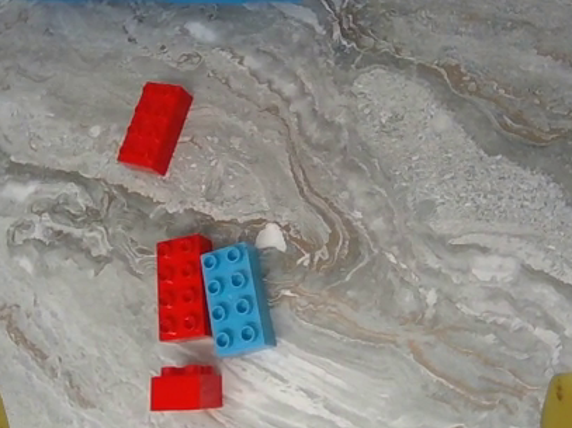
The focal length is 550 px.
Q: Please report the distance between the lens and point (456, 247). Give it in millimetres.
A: 312 mm from the camera.
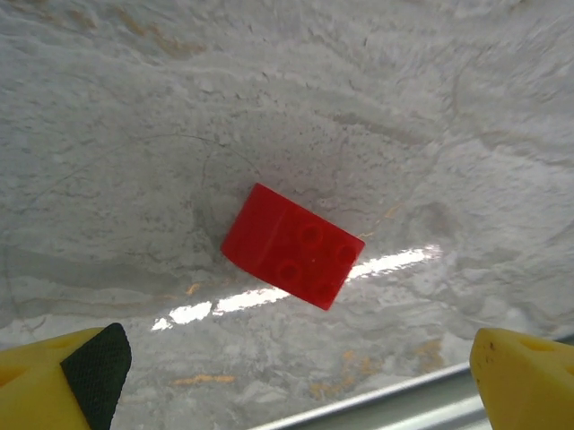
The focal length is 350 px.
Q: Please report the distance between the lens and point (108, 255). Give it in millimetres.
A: 138 mm from the camera.
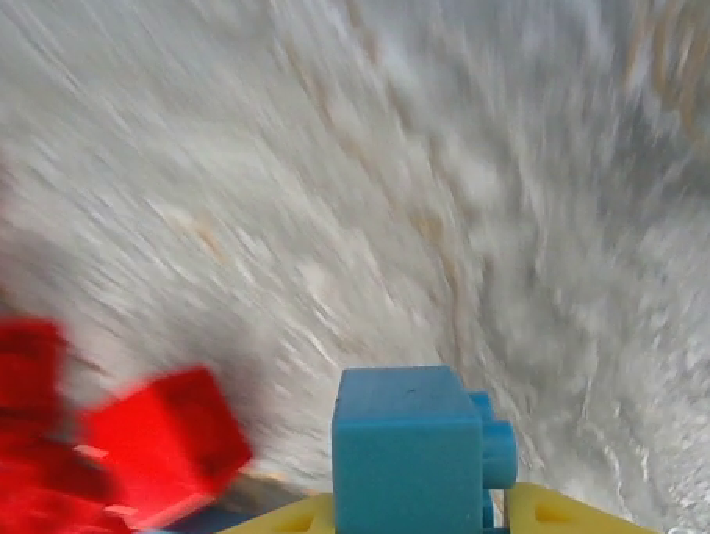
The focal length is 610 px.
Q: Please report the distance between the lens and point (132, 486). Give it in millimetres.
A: 144 mm from the camera.
